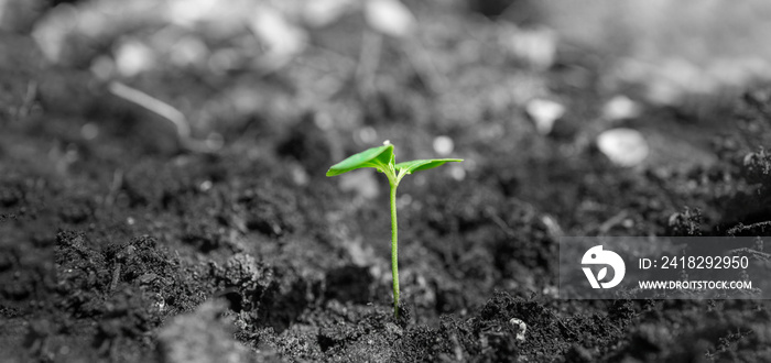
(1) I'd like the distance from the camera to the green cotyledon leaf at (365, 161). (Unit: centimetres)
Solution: About 15.1 cm from the camera.
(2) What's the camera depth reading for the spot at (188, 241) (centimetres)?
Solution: 21.3 cm, roughly.
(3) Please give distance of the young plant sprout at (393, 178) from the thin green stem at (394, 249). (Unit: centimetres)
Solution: 2.2 cm or so.
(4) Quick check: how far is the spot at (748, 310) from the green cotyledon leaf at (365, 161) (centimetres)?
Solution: It comes to 11.6 cm.
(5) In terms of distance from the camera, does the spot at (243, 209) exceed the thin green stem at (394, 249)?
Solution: yes
